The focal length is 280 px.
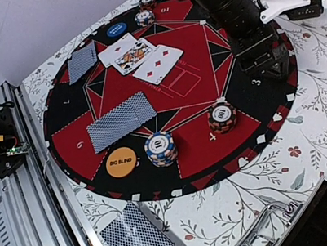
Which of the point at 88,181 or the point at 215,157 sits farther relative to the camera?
the point at 88,181

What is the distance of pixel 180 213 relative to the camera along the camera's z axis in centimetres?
33.9

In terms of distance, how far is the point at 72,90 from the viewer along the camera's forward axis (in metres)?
0.538

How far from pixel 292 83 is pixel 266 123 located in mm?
81

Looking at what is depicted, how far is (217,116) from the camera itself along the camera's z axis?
0.380 meters

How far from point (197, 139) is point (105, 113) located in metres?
0.173

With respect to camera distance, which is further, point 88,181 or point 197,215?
point 88,181

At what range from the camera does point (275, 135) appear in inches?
14.01

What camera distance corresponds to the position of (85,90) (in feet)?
1.717

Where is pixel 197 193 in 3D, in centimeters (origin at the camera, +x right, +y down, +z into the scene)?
(4.4, 8.9, 34.8)

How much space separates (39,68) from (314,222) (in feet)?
2.132

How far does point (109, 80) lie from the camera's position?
0.518 metres

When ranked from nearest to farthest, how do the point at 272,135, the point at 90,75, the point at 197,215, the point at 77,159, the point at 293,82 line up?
the point at 197,215 < the point at 272,135 < the point at 293,82 < the point at 77,159 < the point at 90,75

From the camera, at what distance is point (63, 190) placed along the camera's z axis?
0.415 m

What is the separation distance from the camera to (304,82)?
387 mm

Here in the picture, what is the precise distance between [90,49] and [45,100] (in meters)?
0.151

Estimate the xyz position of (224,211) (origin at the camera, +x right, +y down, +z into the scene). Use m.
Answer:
(0.076, 0.107, 0.324)
